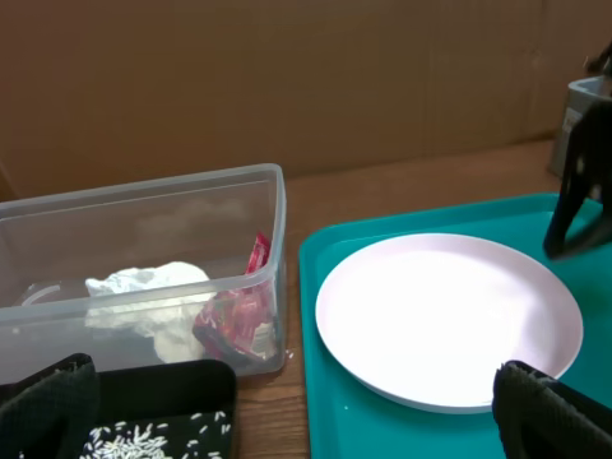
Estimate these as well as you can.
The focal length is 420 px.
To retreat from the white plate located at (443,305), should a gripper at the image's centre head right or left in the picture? Left.
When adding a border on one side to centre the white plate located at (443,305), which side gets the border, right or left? Right.
